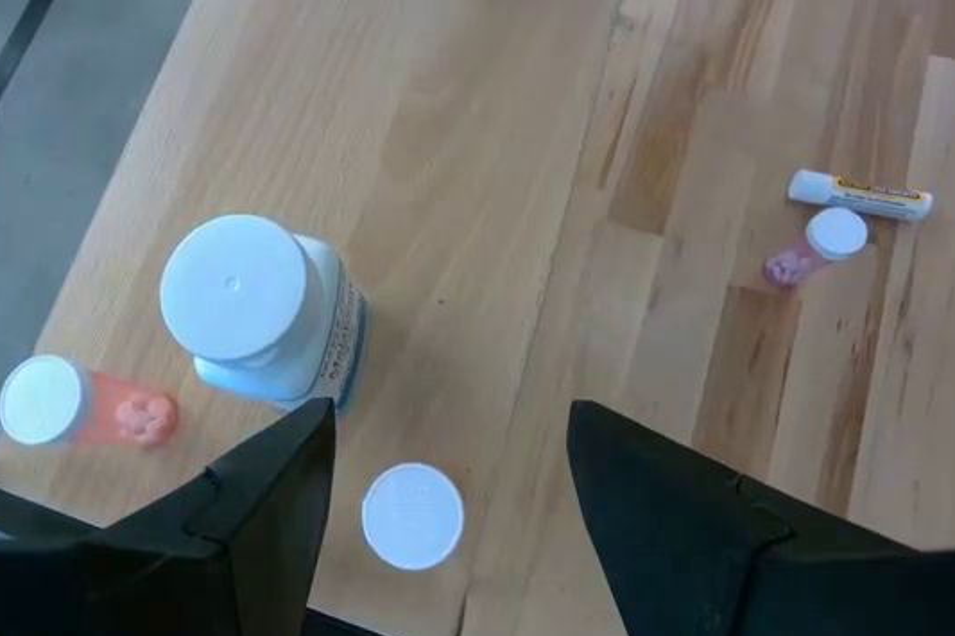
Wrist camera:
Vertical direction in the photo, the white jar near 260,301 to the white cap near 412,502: down.
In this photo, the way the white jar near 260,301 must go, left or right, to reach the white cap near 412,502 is right.
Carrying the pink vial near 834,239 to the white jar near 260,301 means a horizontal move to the left in the frame.
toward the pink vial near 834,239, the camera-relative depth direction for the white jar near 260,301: farther
